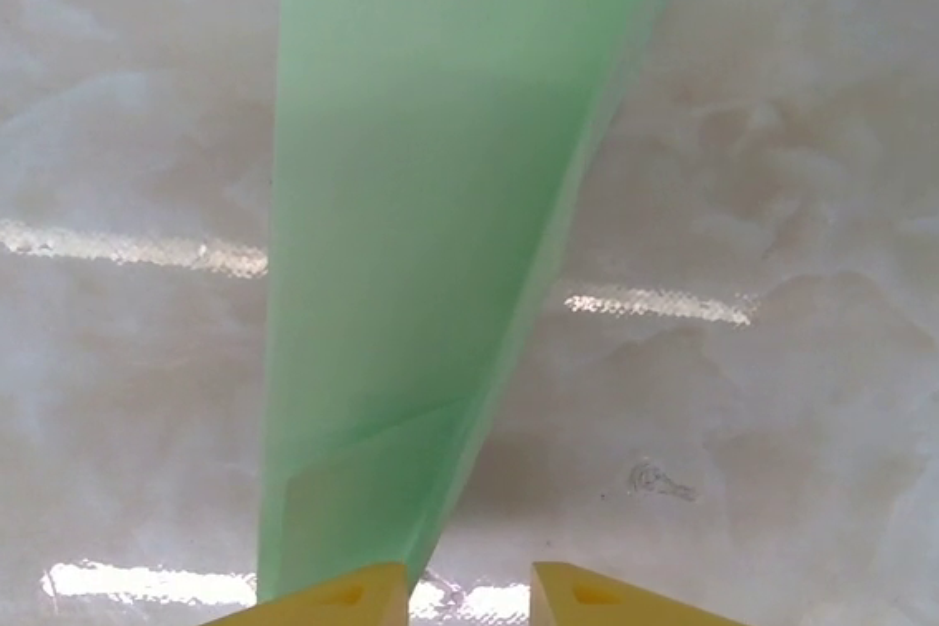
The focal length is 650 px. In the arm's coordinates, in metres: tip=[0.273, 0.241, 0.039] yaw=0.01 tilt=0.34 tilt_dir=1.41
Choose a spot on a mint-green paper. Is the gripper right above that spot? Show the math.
Mint-green paper: at (454, 73)
Going straight down, the gripper lands at: (459, 508)
Offset right in the image ≈ -0.001 m
Offset up in the image ≈ 0.080 m
Image right, in the arm's axes = (cos(yaw), sin(yaw)) = (cos(0.01), sin(0.01)) = (1.000, 0.010)
Image up, in the arm's axes = (-sin(yaw), cos(yaw)) = (-0.010, 1.000)
Move = offset right * image right + offset up * image up = -0.001 * (1.000, 0.010) + 0.080 * (-0.010, 1.000) = (-0.002, 0.080) m
Target = tip + move = (0.273, 0.241) + (-0.002, 0.080) = (0.271, 0.321) m
Length of the move = sqrt((-0.002)^2 + 0.080^2) = 0.080 m
Lined up (within 0.02 m)? 0.080 >= 0.02, so no
